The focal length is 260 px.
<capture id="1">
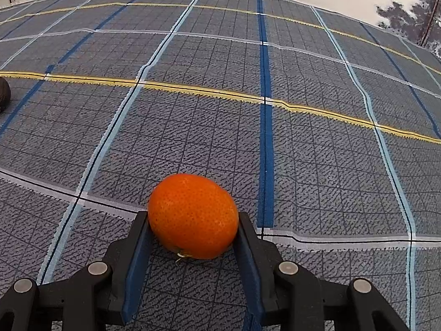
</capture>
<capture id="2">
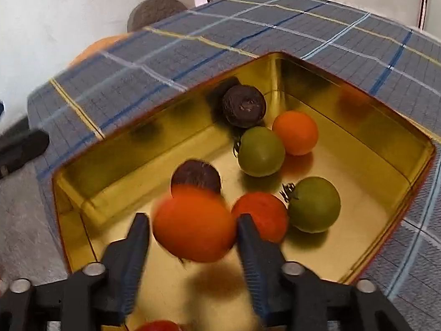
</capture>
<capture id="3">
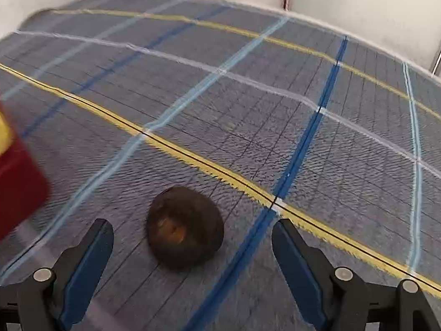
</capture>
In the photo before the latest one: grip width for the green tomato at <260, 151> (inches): 1.4
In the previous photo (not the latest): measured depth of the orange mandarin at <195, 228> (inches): 3.8
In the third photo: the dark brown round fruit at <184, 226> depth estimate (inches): 4.5
